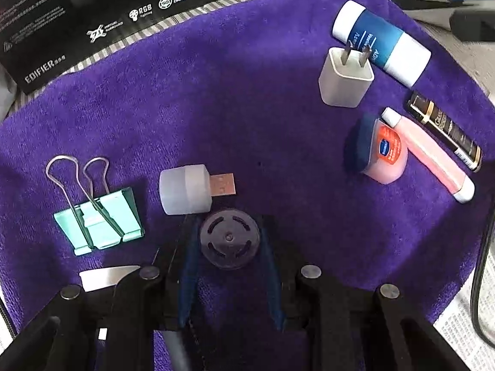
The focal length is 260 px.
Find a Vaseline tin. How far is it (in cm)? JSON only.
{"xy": [383, 154], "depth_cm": 12.1}
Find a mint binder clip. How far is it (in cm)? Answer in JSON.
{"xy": [100, 222], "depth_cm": 11.3}
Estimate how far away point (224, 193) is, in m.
0.121
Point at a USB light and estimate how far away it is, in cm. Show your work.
Position in the image: (185, 190)
Opposite edges: (159, 192), (234, 185)
Size in pixels = √((234 - 159)² + (192 - 185)²) = 75 px
Real size ≈ 3.5 cm
Distance from the camera = focal length · real size / size in pixels = 260 · 3.5 / 75 = 12.1 cm
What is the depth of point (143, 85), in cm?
15.1
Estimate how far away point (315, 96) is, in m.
0.160
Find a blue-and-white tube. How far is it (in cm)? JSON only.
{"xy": [381, 49], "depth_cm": 15.2}
